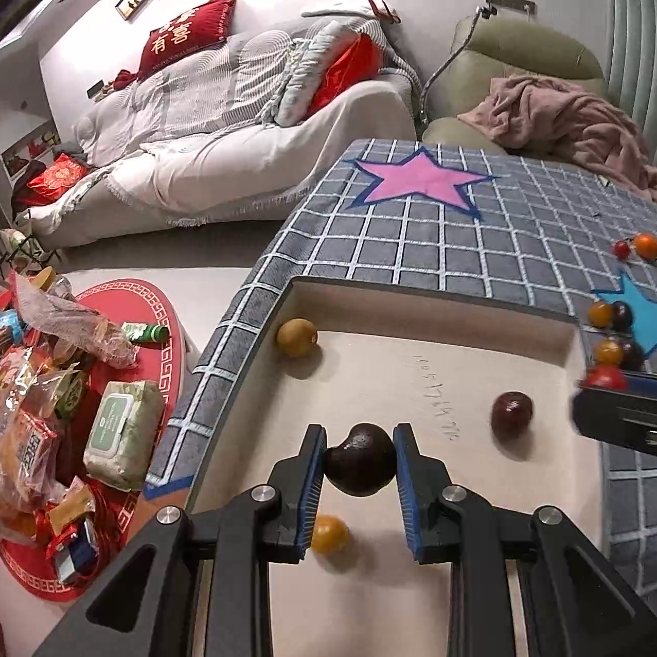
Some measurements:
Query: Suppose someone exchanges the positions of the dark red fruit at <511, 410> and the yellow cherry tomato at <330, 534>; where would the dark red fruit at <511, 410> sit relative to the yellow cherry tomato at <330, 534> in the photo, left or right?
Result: Left
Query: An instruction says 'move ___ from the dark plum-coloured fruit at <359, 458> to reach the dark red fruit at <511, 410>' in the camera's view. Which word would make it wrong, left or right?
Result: Left
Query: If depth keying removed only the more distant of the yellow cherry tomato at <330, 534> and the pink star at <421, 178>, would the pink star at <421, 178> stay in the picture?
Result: No
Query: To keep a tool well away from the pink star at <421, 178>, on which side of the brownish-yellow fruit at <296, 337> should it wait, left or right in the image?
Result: Left
